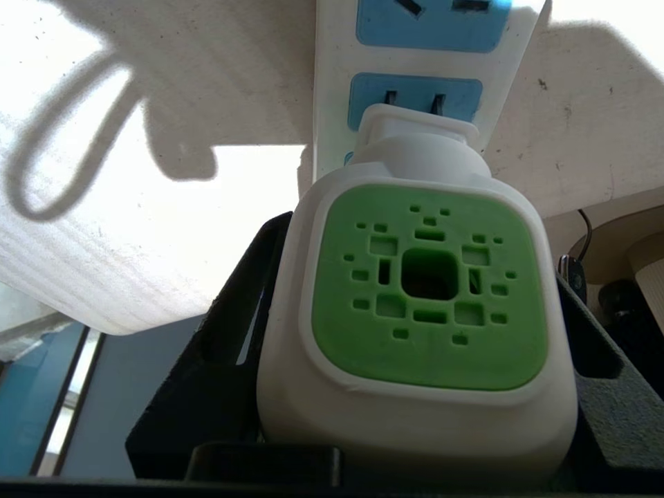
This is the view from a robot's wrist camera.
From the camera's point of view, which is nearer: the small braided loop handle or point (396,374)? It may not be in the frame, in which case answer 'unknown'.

unknown

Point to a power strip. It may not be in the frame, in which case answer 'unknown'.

(334,89)

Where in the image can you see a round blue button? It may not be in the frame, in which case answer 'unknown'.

unknown

